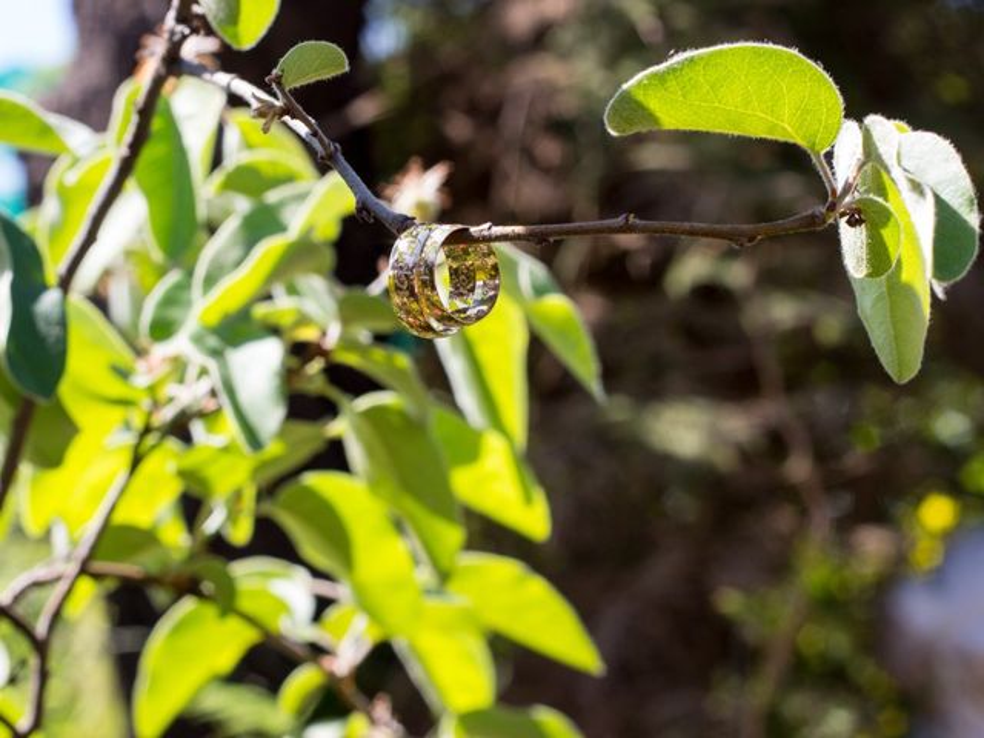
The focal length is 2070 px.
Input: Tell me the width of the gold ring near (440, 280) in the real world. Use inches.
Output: 0.8 in
